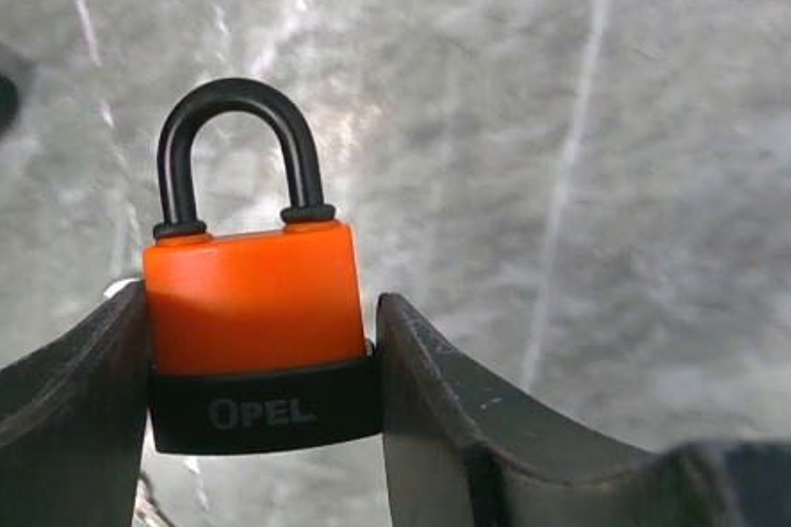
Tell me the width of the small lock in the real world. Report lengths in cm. roughly 4.0 centimetres
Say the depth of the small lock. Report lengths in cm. roughly 13.3 centimetres
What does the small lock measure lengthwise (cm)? roughly 7.2 centimetres
